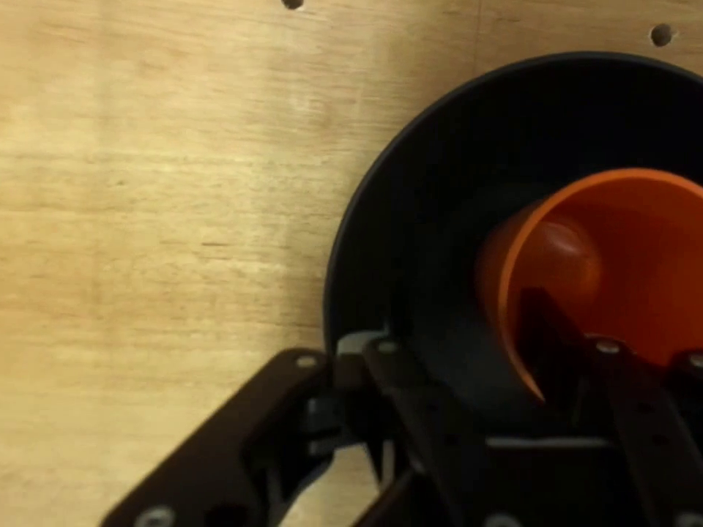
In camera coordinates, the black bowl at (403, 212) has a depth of 21.1 cm.
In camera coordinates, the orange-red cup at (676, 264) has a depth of 18.2 cm.
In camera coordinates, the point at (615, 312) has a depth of 21.2 cm.
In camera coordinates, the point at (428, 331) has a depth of 23.6 cm.
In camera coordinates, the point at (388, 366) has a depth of 11.8 cm.
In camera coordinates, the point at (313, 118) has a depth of 24.1 cm.
